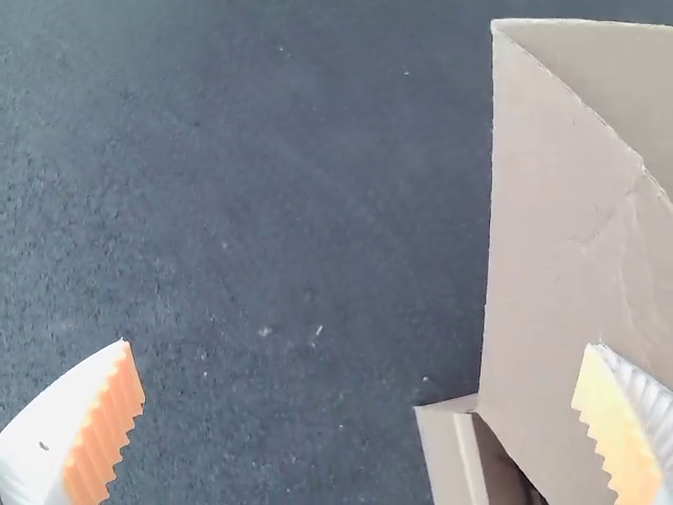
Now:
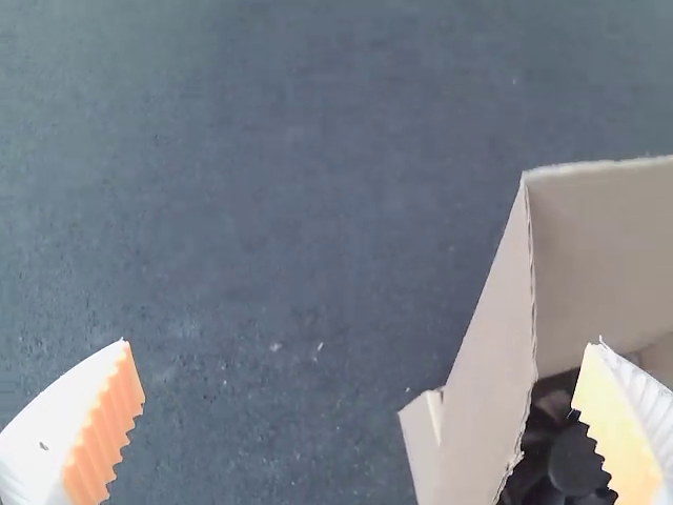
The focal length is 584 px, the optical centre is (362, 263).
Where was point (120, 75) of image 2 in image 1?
[88, 26]
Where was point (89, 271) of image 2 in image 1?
[51, 249]
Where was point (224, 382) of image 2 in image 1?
[204, 373]
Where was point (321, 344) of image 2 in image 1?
[320, 327]
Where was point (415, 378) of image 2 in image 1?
[435, 365]
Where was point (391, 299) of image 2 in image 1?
[401, 271]
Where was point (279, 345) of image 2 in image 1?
[269, 330]
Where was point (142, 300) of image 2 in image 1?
[110, 280]
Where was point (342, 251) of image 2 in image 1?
[342, 216]
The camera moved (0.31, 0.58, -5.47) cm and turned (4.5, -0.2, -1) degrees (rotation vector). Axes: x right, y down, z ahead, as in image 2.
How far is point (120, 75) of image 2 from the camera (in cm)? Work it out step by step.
Match in image 1: (88, 26)
Lens distortion: too large to triangulate
Depth ≈ 37.8 cm
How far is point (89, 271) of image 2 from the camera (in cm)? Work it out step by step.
Match in image 1: (51, 249)
Lens distortion: too large to triangulate
Depth ≈ 32.9 cm
